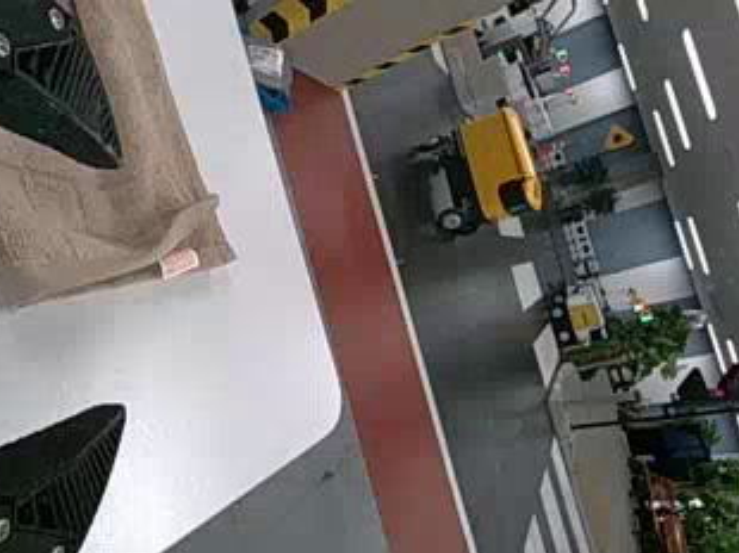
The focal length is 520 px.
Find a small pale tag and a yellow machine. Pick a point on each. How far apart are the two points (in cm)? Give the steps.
Small pale tag: at (179, 263), depth ≈ 30.9 cm
Yellow machine: at (485, 179), depth ≈ 369.5 cm
Offset across the image ≈ 144.6 cm
Depth offset = 369.5 - 30.9 = 338.6 cm
Distance = √(offset across the image² + depth offset²) = √(144.6² + 338.6²) = 368.2 cm
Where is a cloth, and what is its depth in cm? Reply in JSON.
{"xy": [70, 227], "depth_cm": 26.7}
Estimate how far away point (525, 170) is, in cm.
357.9
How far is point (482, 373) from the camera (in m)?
3.999
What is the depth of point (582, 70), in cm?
1212.2
